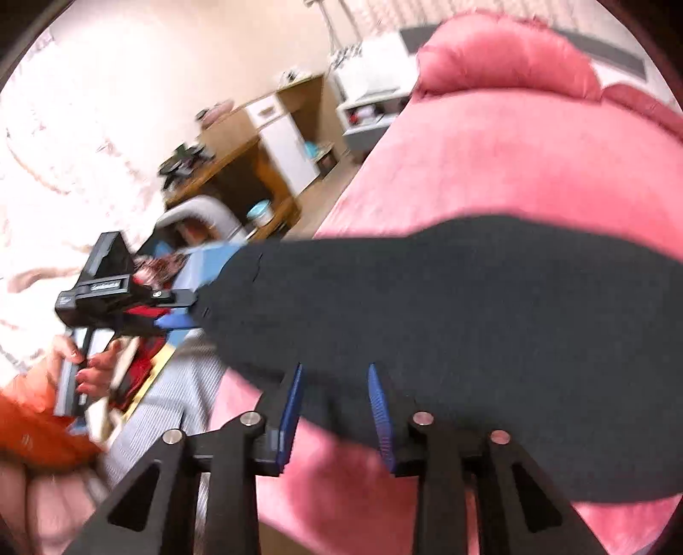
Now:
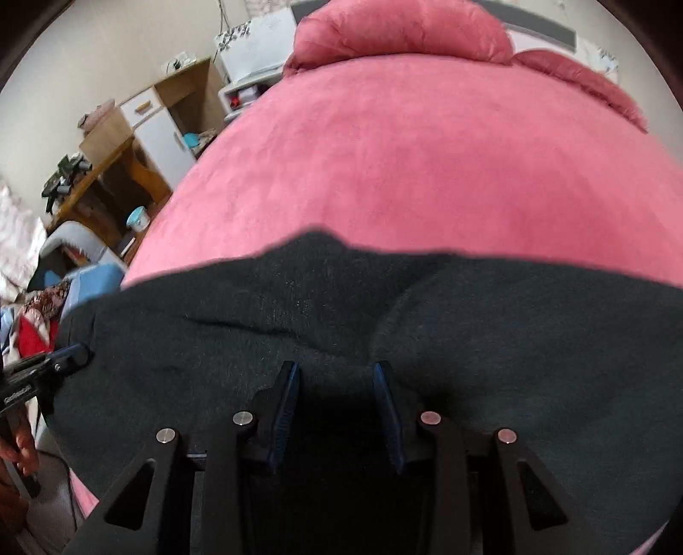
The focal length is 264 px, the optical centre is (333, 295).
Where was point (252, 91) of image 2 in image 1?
[369, 110]
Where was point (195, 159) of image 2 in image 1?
[317, 168]
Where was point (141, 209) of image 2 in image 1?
[266, 204]
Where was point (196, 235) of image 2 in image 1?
[411, 201]
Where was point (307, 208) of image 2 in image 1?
[505, 193]
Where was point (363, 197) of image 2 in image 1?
[538, 191]
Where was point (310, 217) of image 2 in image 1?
[510, 198]
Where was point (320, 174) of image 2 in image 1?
[504, 175]
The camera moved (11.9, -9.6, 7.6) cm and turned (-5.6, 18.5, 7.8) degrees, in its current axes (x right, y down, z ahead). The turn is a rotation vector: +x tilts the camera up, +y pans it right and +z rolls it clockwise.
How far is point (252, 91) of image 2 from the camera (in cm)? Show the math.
Same point in image 1: (369, 110)
Lens distortion: too large to triangulate
Depth by eye ≈ 118.1 cm
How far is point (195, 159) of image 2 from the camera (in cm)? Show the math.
Same point in image 1: (317, 168)
Lens distortion: too large to triangulate
Depth by eye ≈ 130.6 cm
